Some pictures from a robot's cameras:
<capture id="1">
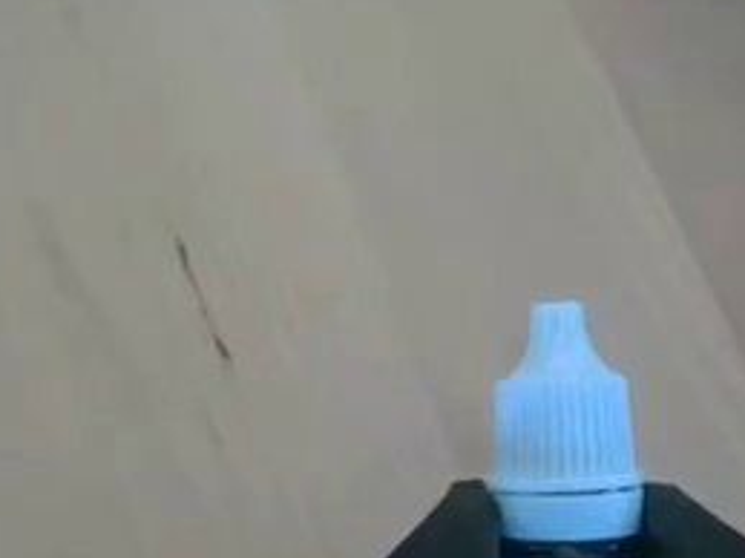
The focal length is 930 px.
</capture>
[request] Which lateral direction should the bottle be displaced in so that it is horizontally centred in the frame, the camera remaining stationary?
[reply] left
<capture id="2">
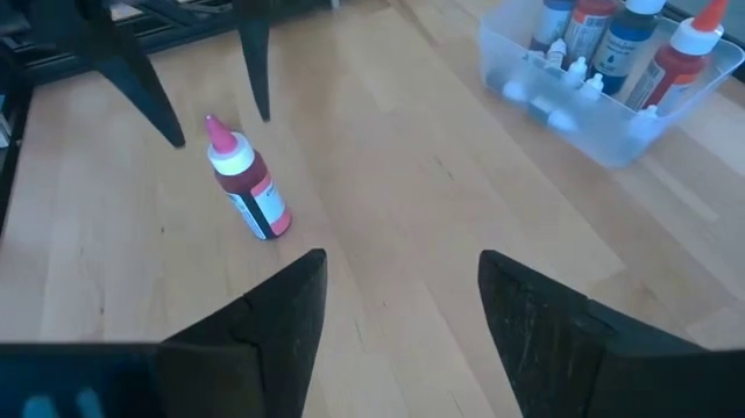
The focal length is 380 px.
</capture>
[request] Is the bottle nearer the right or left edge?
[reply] left
